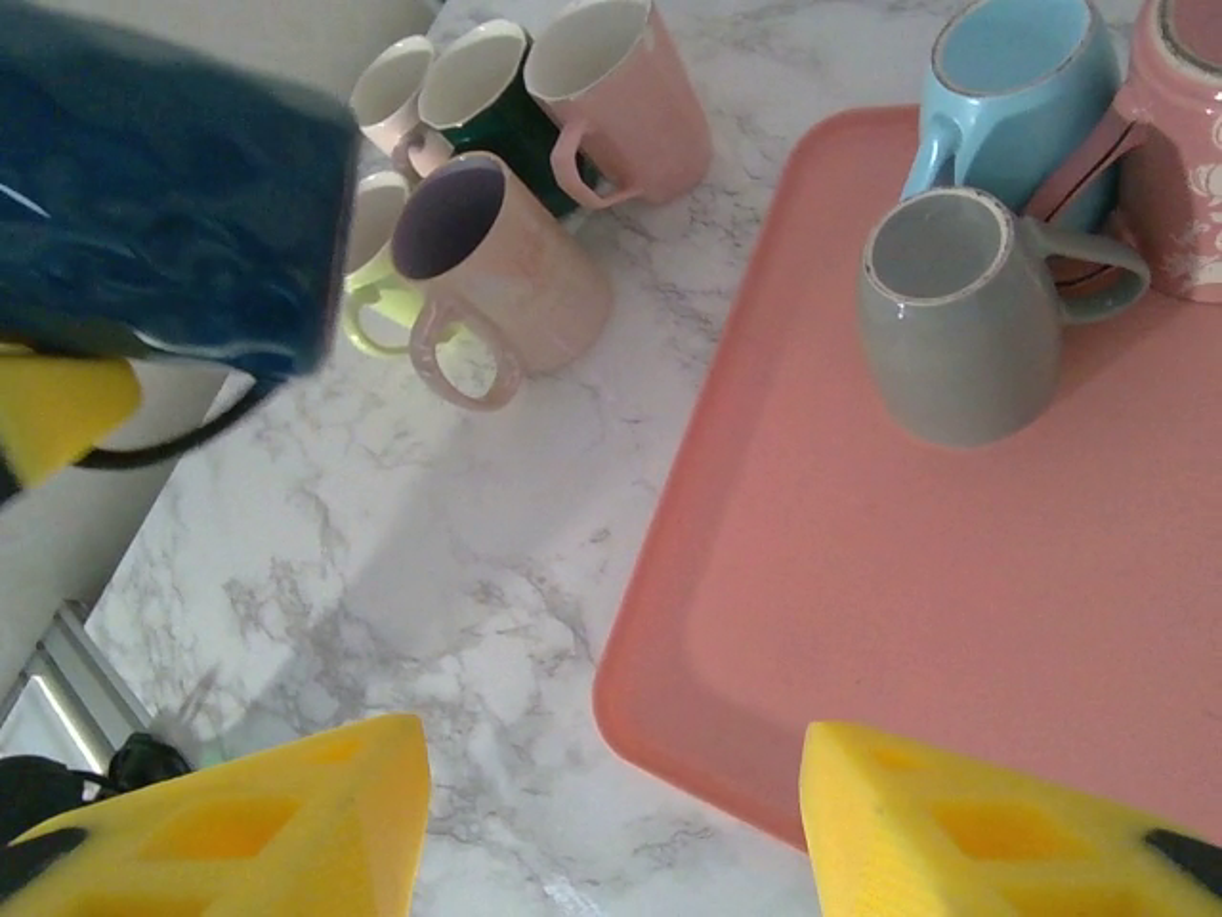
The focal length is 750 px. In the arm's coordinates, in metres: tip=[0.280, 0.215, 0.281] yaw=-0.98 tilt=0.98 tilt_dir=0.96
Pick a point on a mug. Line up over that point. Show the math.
Mug: at (172, 190)
Spot straight below the gripper: (926, 809)
Error right in the picture ~ -0.107 m
Error up in the picture ~ 0.126 m
Picture right, in the arm's axes = (cos(yaw), sin(yaw)) = (cos(-0.98), sin(-0.98)) = (0.557, -0.830)
Picture up, in the arm's axes = (-sin(yaw), cos(yaw)) = (0.830, 0.557)
Move = error right * picture right + error up * picture up = -0.107 * (0.557, -0.830) + 0.126 * (0.830, 0.557) = (0.045, 0.159) m
Goal = tip + move = (0.280, 0.215) + (0.045, 0.159) = (0.325, 0.374) m
Length of the move = sqrt(0.045**2 + 0.159**2) = 0.165 m
Already lined up (within 0.02 m)? 0.165 >= 0.02, so no
